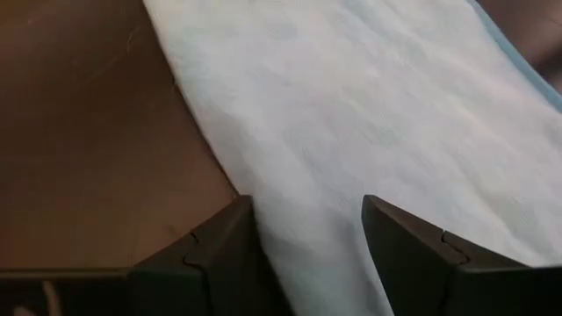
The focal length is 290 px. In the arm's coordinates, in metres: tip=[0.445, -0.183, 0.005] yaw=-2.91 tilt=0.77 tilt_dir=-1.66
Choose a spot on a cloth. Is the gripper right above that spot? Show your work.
Cloth: at (360, 96)
Where the gripper would land: (305, 212)
Error right in the image ≈ 0.030 m
Error up in the image ≈ 0.059 m
Image right, in the arm's axes = (cos(yaw), sin(yaw)) = (cos(-2.91), sin(-2.91)) = (-0.973, -0.230)
Image up, in the arm's axes = (-sin(yaw), cos(yaw)) = (0.230, -0.973)
Move = error right × image right + error up × image up = 0.030 × (-0.973, -0.230) + 0.059 × (0.230, -0.973) = (-0.016, -0.064) m
Goal = tip + move = (0.445, -0.183) + (-0.016, -0.064) = (0.429, -0.247) m
Length of the move = √((-0.016)² + (-0.064)²) = 0.066 m
Lined up (within 0.02 m)? 0.066 ≥ 0.02, so no
